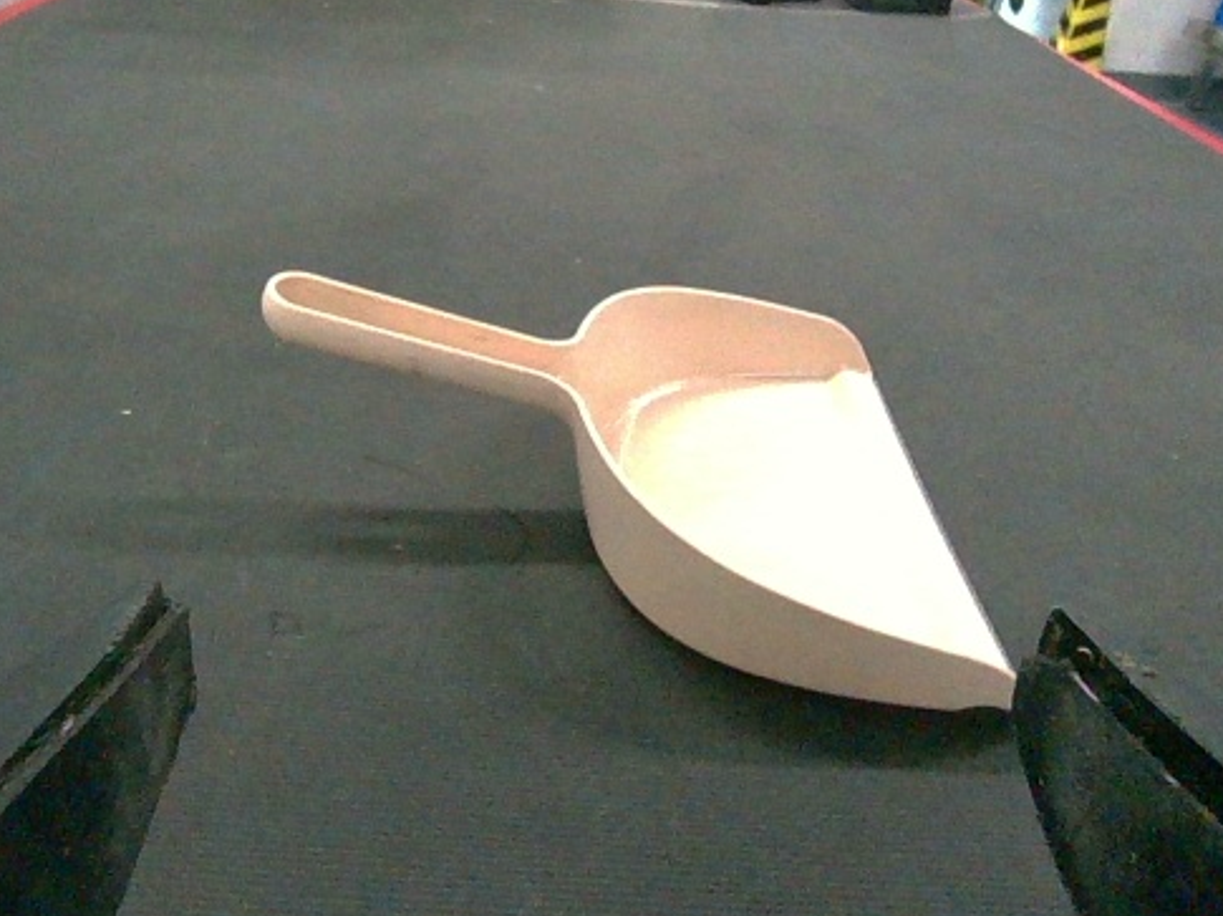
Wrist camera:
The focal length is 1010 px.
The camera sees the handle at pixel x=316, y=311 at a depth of 0.398 meters.
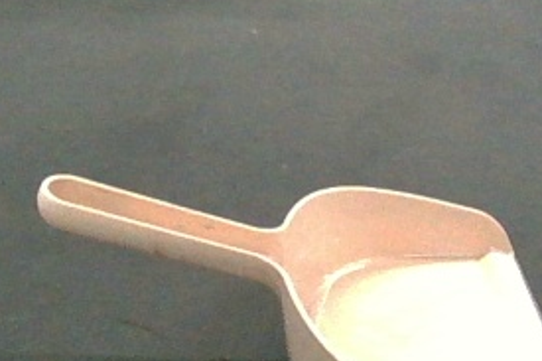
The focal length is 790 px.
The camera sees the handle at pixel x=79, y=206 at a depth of 0.404 meters.
